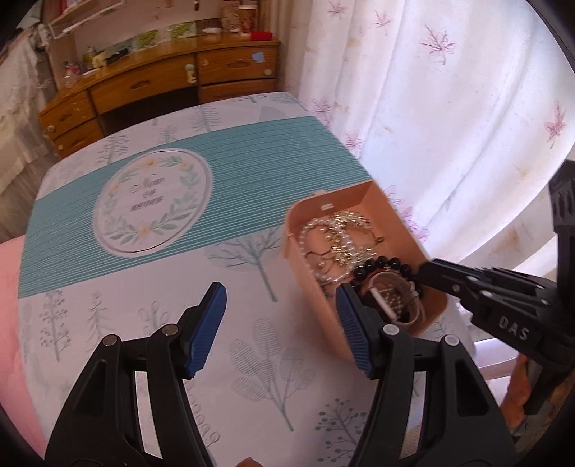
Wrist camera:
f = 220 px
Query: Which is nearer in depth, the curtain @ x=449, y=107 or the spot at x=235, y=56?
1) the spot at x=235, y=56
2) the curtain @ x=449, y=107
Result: 2)
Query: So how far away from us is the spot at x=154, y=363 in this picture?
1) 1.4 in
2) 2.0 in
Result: 2)
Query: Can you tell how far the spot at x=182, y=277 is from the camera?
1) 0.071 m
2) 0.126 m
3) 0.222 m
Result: 3)
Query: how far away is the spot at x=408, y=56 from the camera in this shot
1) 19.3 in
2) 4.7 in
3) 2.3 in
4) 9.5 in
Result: 4)
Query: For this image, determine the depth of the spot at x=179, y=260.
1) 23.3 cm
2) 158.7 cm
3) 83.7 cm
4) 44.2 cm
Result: 1)
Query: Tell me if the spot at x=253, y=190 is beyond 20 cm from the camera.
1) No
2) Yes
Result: 2)
